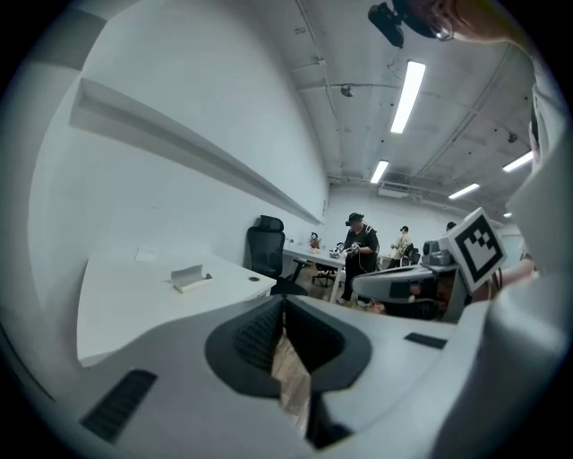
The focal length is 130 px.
1. Please report the distance between the lens and the point at 252,276.
Approximately 73 cm
2. Check if the point at 339,298 is closer to camera than the point at 312,220. Reply YES or NO.
YES
3. Please determine how far apart the point at 334,170 and the point at 339,298 are.
Approximately 352 cm
4. What distance is the point at 410,226 from the camera at?
Approximately 362 cm
5. Taking 300 cm as the threshold, is the point at 334,170 beyond it from the camera? Reply YES or NO.
YES
